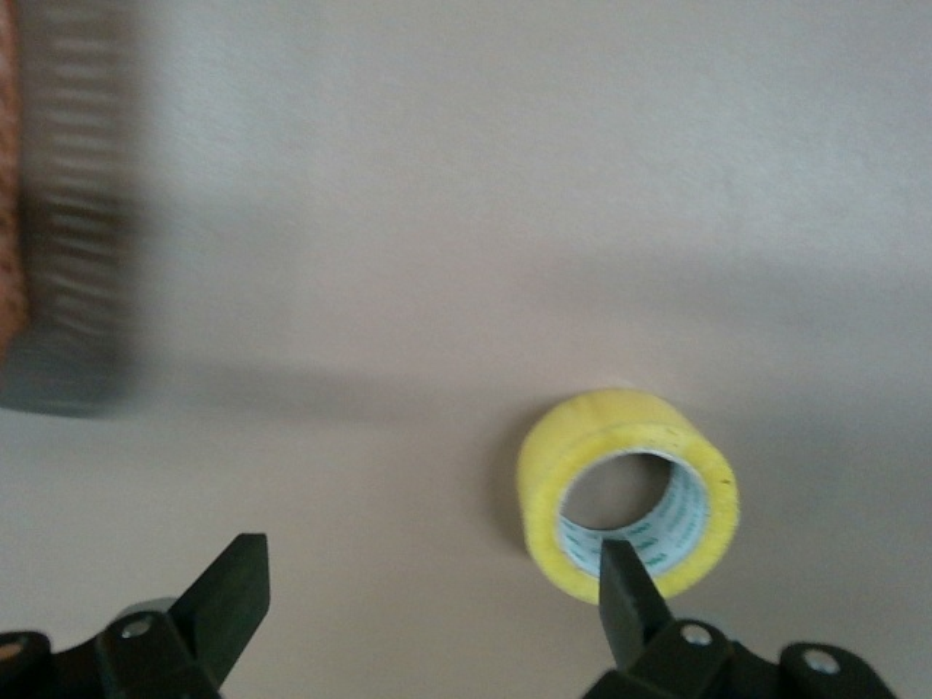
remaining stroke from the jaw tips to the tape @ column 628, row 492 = 17 cm
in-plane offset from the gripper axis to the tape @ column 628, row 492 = Right 10 cm / down 3 cm
